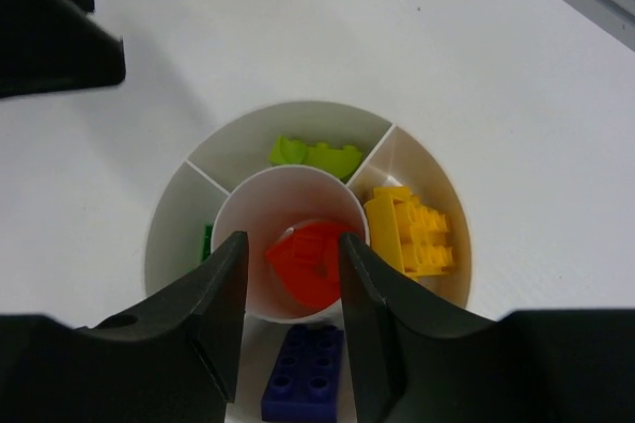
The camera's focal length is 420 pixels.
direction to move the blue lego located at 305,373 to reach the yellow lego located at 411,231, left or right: right
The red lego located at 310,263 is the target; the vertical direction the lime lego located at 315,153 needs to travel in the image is down.
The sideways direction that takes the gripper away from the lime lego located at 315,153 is left.
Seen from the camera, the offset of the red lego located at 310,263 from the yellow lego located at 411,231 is 4 centimetres to the left, 2 centimetres down and 3 centimetres forward.
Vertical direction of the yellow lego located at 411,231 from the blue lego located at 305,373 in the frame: up
